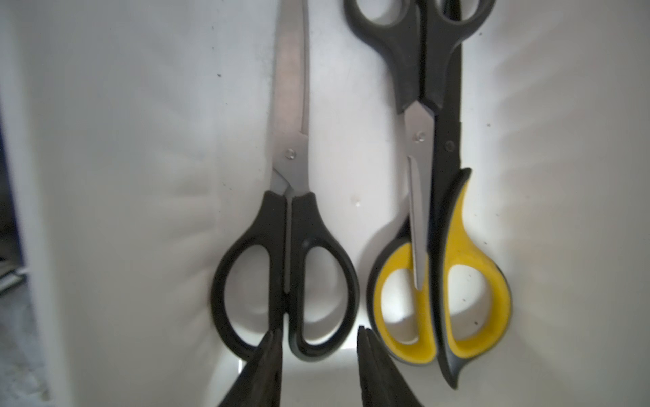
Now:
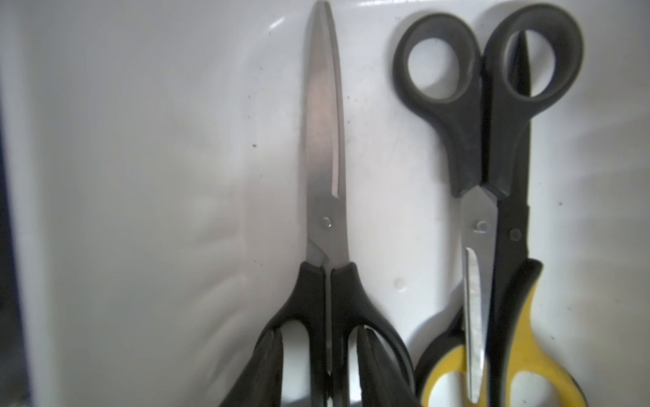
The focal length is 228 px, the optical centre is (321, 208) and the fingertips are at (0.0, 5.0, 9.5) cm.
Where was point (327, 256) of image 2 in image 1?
[290, 185]
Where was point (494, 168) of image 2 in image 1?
[429, 83]
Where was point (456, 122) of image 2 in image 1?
[397, 44]
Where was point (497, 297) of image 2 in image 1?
[436, 202]
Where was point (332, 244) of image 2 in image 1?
[295, 173]
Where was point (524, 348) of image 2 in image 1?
[457, 241]
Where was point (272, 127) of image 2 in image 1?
[236, 56]
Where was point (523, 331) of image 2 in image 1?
[456, 226]
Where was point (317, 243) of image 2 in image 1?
[281, 173]
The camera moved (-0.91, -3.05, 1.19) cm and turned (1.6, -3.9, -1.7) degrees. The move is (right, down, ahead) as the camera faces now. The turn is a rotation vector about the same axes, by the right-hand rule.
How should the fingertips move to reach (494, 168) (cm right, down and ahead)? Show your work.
Same point in image 1: (429, 83)
Lens distortion: small, but non-square pixels can throw off triangulation
Depth ≈ 8.5 cm
Right of the camera = (x − centre x) × depth ÷ focal length = (494 − 321) × 8.5 ÷ 228 = 6.4 cm
Down from the camera = (y − centre y) × depth ÷ focal length = (168 − 208) × 8.5 ÷ 228 = -1.5 cm
From the fingertips = (right, down, depth) − fingertips = (6.4, -1.5, 8.5) − (0.0, 5.0, 9.5) = (6.4, -6.5, -1.0) cm
Between the fingers? no
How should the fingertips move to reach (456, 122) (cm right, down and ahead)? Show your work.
Same point in image 1: (397, 44)
Lens distortion: small, but non-square pixels can throw off triangulation
Depth ≈ 8.7 cm
Right of the camera ≈ 5.2 cm
Down from the camera ≈ -3.1 cm
From the fingertips = (right, down, depth) − fingertips = (5.2, -3.1, 8.7) − (0.0, 5.0, 9.5) = (5.2, -8.1, -0.8) cm
Between the fingers? no
